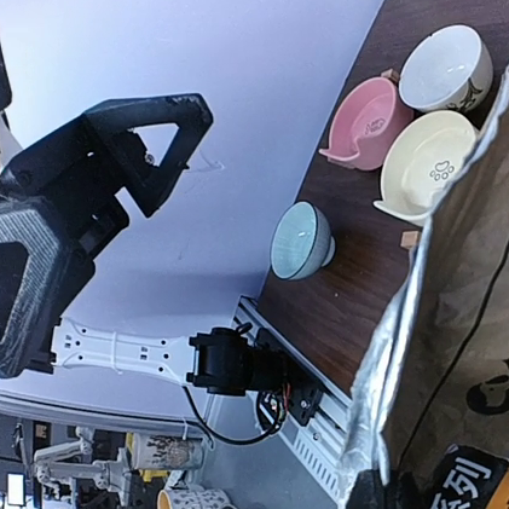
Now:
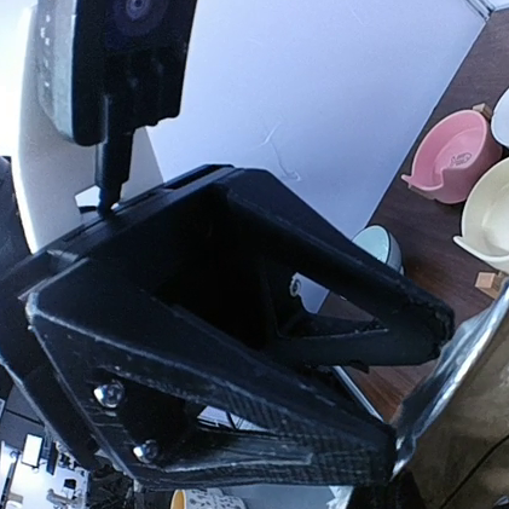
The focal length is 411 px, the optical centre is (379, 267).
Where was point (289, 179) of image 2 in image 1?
[213, 169]
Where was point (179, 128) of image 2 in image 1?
hidden
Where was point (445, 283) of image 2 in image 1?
[375, 247]
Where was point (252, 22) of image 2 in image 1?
[157, 21]
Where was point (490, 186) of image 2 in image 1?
[404, 148]
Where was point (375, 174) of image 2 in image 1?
[296, 152]
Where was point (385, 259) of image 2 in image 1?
[313, 233]
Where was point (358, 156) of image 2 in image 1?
[277, 136]
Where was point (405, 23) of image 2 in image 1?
[309, 0]
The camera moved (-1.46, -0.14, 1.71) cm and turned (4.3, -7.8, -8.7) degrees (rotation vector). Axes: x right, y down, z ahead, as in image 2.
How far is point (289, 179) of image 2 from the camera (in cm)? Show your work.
Same point in image 1: (213, 169)
Lens distortion: too large to triangulate
Estimated depth: about 67.5 cm
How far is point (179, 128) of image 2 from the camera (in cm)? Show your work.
Same point in image 1: hidden, so can't triangulate
Estimated depth: about 56.2 cm
